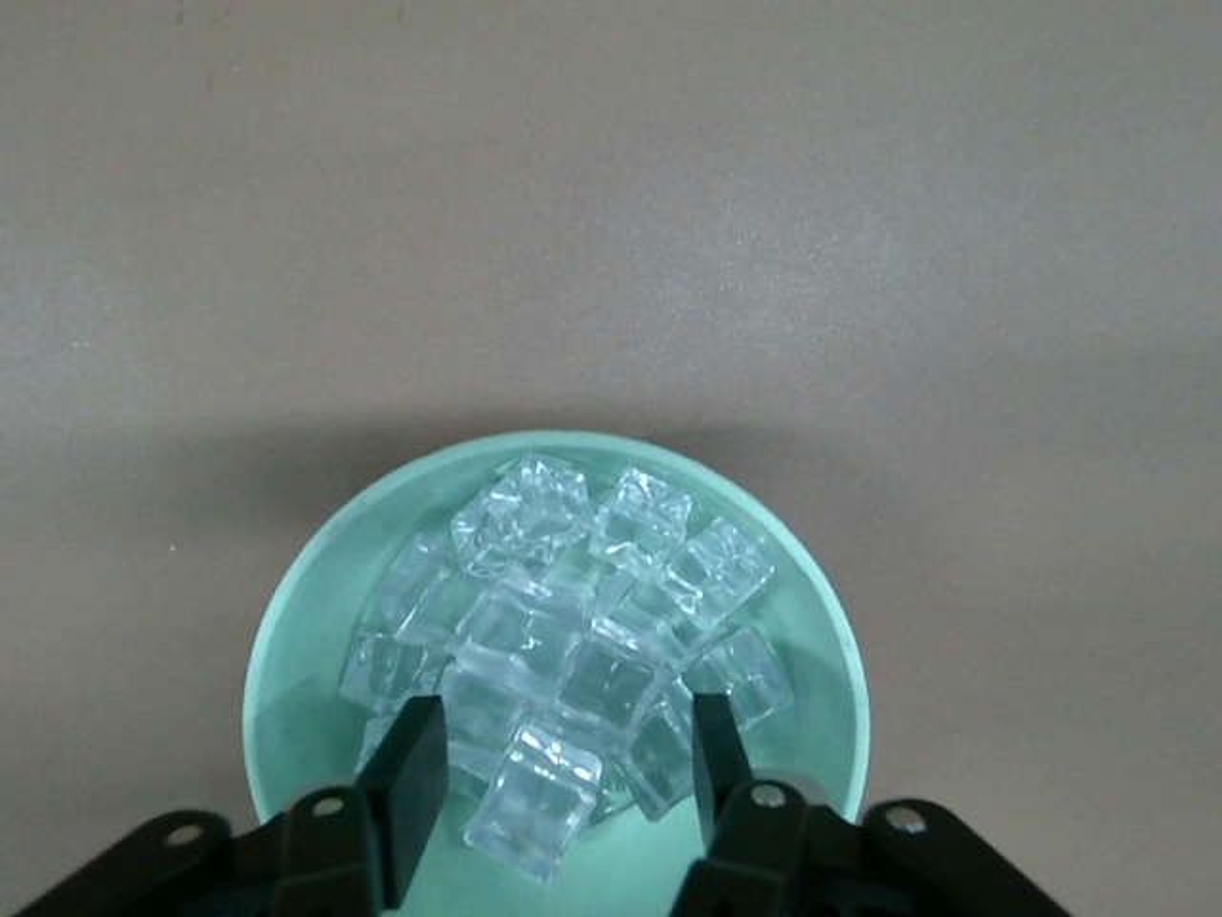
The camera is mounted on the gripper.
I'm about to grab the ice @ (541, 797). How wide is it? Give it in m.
That'd be about 0.024 m.
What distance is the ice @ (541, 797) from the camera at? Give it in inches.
It's about 7.1 in away.
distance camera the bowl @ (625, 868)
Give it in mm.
Estimated at 187 mm.
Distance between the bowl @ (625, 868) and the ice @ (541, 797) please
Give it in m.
About 0.030 m apart.
